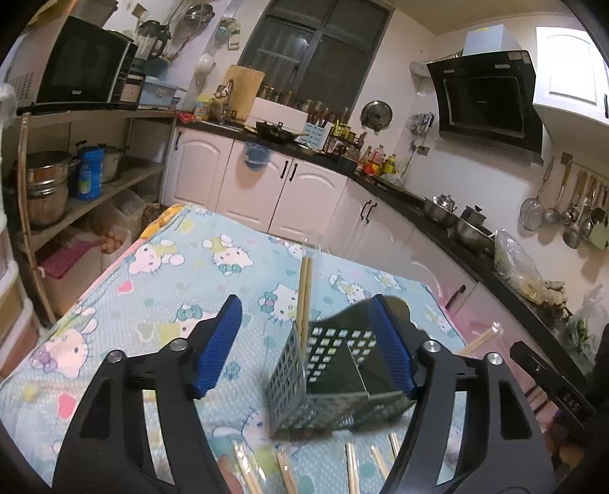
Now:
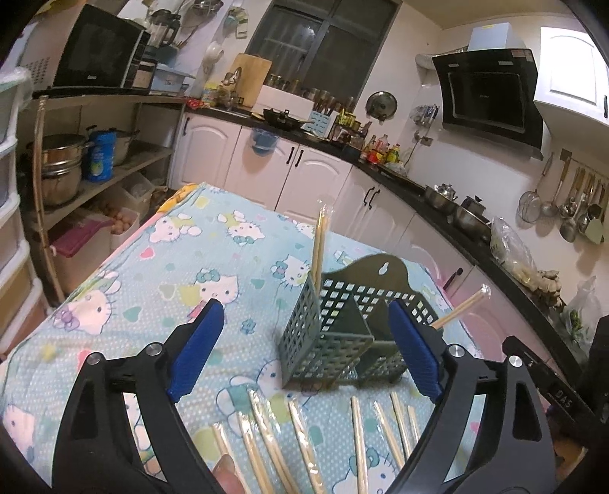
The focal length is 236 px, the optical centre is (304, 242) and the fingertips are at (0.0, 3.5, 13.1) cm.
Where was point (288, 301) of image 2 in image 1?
[277, 339]
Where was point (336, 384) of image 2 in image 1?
[330, 431]
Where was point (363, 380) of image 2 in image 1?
[359, 424]
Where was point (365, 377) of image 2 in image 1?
[361, 422]
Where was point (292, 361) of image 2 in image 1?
[279, 414]
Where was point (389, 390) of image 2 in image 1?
[387, 431]
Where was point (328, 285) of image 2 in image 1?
[317, 333]
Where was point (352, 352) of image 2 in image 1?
[345, 407]
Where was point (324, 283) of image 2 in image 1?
[312, 332]
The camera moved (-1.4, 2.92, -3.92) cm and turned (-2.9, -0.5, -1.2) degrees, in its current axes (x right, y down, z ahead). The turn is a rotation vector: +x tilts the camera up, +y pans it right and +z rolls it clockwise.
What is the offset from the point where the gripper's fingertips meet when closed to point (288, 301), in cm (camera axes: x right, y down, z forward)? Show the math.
Same point in image 1: (277, 339)
Lens distortion: too large to triangulate
Depth ≈ 36.4 cm
Right of the camera ≈ -2.5 cm
Down from the camera ≈ 9.4 cm
From the fingertips = (right, down, depth) − fingertips = (-2.5, 9.4, 36.4) − (0.0, 3.5, 13.1) = (-2.5, 5.9, 23.3) cm
Between the fingers? no
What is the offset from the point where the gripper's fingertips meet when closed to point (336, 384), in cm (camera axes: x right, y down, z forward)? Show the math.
Same point in image 1: (330, 431)
Lens distortion: too large to triangulate
Depth ≈ 25.7 cm
Right of the camera ≈ 4.1 cm
Down from the camera ≈ 18.1 cm
From the fingertips = (right, down, depth) − fingertips = (4.1, 18.1, 25.7) − (0.0, 3.5, 13.1) = (4.1, 14.6, 12.6) cm
Between the fingers? no
